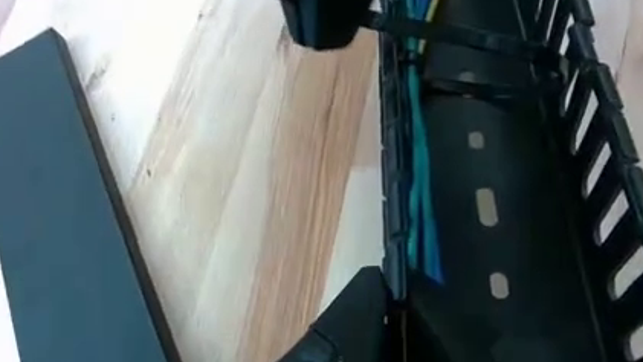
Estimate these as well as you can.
What's nearer the camera in this picture, the point at (402,281) or the point at (533,29)?

That would be the point at (402,281).

What depth would a depth sensor at the camera report for the point at (623,26) in mm?

Depth: 196 millimeters.

For this image, determine the depth of the point at (454,58). Use mm.

173 millimeters, roughly.

Less than 100 millimeters between the lens and the point at (214,254)? Write 1 for yes and 0 for no.

0

